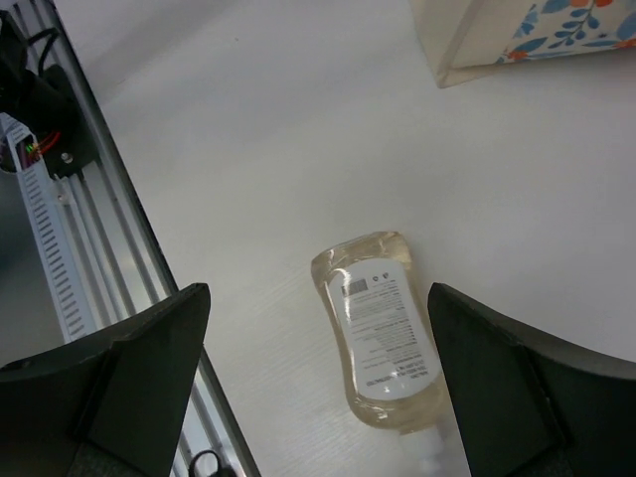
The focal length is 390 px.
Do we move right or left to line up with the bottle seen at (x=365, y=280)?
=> Right
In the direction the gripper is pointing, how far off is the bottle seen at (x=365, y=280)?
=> 10.7cm
